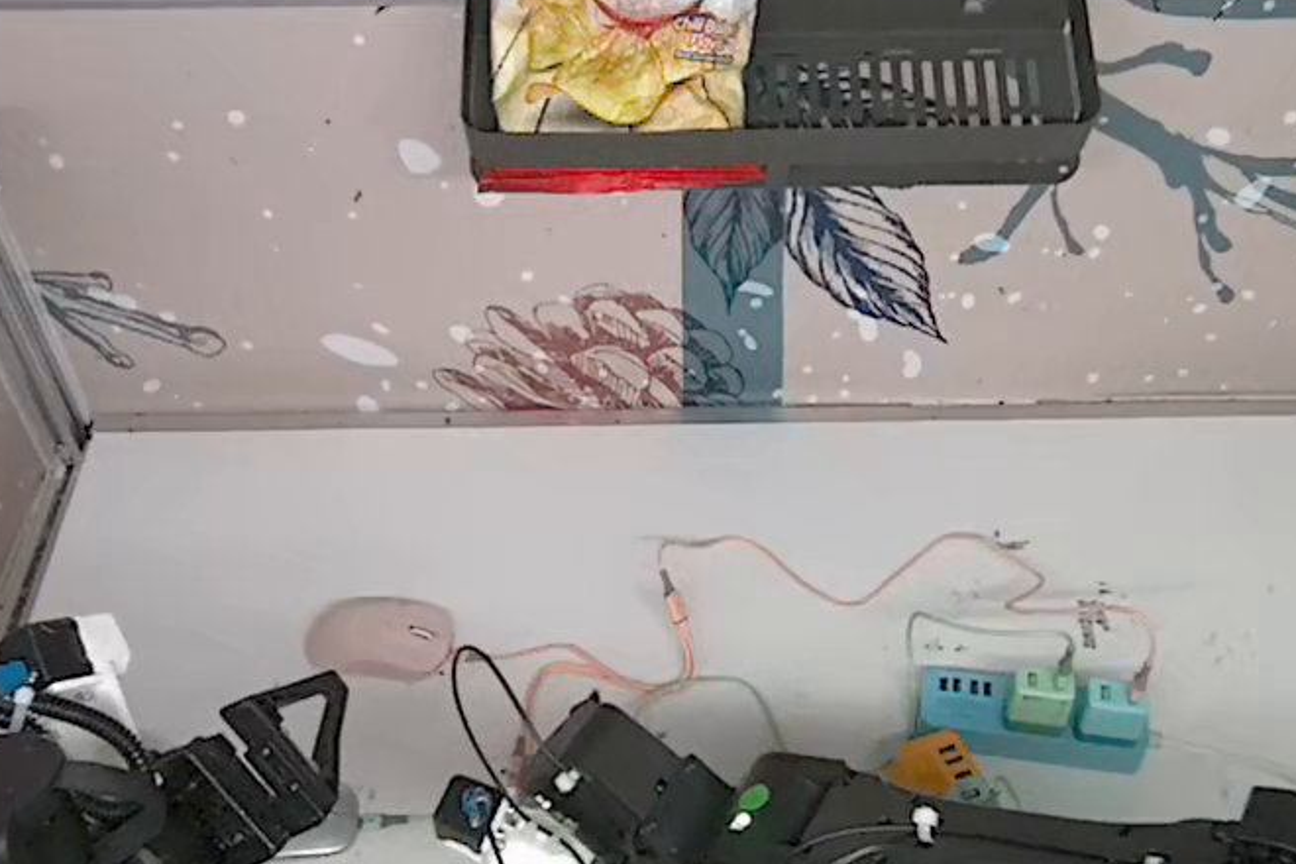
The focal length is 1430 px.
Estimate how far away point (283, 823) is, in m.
0.654
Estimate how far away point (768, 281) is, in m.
1.191
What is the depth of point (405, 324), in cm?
121.3
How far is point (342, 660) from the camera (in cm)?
106.6
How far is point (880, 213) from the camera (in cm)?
114.2
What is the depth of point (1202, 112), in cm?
106.8
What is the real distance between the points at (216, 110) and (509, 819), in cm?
60.6
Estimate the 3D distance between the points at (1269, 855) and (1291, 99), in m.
0.736
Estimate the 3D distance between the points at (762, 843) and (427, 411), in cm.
73.2
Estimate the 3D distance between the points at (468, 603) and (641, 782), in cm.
45.0
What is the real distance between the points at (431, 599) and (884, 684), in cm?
35.3
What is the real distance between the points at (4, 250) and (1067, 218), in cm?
84.5
